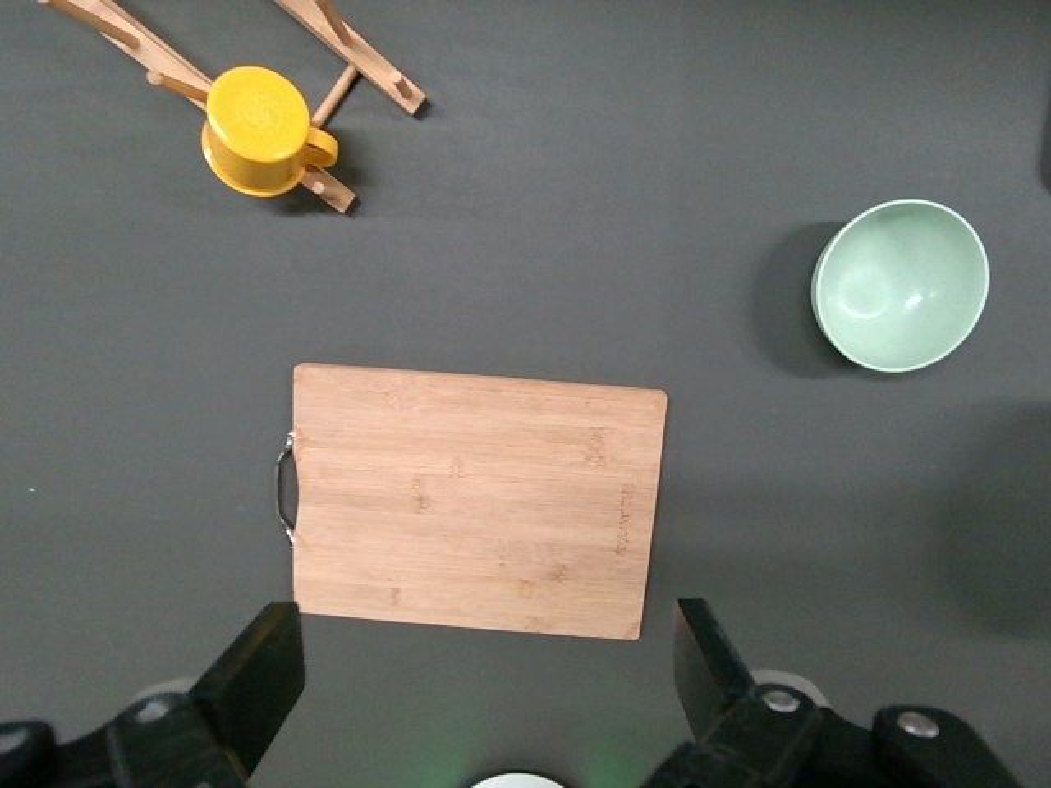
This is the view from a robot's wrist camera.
Which is the smaller physical object here, the green bowl @ (x=899, y=288) or the wooden cutting board @ (x=468, y=499)?
A: the green bowl B: the wooden cutting board
A
State whether the wooden cutting board @ (x=468, y=499) lies to the right or left of the green bowl @ (x=899, y=288) as seen in the image.
A: left B: right
A
To get to the green bowl @ (x=899, y=288), does the wooden cutting board @ (x=468, y=499) need to travel up or down in the frame?
A: up B: down
A
